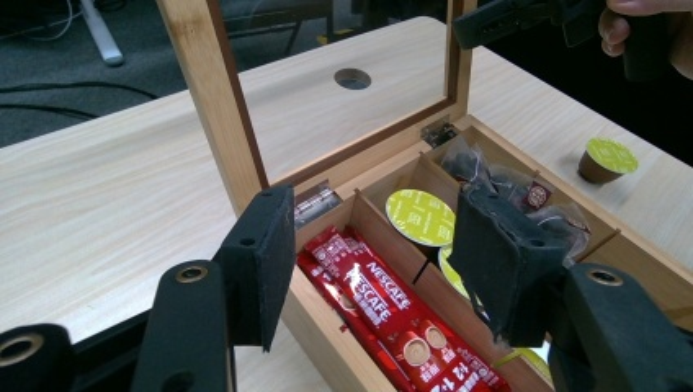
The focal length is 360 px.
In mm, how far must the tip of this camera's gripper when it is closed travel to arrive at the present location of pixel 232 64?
116

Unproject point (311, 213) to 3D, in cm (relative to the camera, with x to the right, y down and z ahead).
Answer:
(-2.3, 1.1, 23.9)

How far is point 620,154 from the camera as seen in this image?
381 millimetres

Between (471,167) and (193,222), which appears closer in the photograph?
(471,167)

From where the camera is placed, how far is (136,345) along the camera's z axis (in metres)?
0.07

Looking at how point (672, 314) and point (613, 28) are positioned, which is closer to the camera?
point (613, 28)

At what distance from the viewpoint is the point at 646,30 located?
0.761 feet

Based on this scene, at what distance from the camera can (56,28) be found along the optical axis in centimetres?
151.0

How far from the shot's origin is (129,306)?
25.7 cm

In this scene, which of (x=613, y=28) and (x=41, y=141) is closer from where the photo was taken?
(x=613, y=28)

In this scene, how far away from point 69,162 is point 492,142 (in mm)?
389

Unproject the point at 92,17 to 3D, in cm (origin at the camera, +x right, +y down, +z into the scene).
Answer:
(-111.7, -78.9, 154.8)

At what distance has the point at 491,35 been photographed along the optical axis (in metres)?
0.24

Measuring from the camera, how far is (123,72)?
4.628 feet

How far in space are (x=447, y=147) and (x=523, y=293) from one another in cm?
24.0

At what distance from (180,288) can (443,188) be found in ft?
0.78

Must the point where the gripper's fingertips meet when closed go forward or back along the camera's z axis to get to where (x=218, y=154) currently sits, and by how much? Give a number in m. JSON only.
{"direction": "forward", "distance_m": 0.079}

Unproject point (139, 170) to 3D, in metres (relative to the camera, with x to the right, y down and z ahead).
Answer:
(-0.196, -0.024, 0.335)

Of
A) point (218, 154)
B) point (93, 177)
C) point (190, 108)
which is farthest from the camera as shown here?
point (190, 108)

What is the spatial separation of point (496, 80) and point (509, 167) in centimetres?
26.2

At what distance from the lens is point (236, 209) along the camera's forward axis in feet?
0.71

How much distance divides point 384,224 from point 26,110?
1.53 metres

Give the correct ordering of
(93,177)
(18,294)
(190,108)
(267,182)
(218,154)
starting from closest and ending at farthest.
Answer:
(218,154) → (267,182) → (18,294) → (93,177) → (190,108)

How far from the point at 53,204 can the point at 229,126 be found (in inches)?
8.85

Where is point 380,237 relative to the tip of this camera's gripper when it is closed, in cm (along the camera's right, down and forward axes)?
(1.4, 2.2, 13.8)

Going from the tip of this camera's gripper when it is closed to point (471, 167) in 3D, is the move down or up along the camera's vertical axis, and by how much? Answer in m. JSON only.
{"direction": "up", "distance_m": 0.030}

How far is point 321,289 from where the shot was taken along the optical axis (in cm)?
23.6
